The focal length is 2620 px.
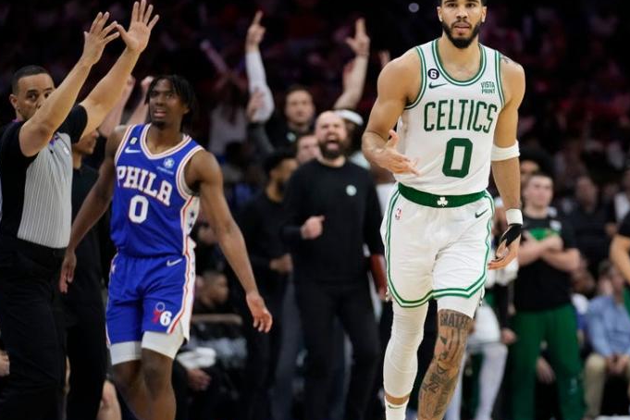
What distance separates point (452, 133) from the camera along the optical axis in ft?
36.8

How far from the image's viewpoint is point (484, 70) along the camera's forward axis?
37.2 feet

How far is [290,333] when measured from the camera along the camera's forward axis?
18563mm

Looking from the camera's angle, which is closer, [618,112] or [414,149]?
[414,149]

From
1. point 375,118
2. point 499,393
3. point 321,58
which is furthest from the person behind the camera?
point 321,58

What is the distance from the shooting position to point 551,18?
31.6 metres

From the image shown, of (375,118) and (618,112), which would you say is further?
(618,112)

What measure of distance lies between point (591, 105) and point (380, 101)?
18404 millimetres

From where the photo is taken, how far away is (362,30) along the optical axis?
19835 millimetres

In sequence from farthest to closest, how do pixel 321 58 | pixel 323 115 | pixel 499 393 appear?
pixel 321 58 → pixel 499 393 → pixel 323 115

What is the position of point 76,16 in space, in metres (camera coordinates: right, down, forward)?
(-2.36, -1.91, 25.89)

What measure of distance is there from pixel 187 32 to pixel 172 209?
46.7 ft

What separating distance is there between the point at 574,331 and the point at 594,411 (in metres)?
1.65

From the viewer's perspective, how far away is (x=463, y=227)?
11.3 metres

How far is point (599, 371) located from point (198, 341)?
446cm

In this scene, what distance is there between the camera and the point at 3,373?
46.2 feet

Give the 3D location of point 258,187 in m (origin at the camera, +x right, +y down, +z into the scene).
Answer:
(-0.44, -0.18, 20.38)

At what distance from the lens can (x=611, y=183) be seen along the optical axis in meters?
27.2

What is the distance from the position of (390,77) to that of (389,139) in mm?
296

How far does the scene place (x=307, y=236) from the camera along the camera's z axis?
624 inches

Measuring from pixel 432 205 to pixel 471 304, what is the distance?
544 millimetres

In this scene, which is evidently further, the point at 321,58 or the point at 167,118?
the point at 321,58

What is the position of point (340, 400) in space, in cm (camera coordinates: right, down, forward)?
(19, 137, 1884)
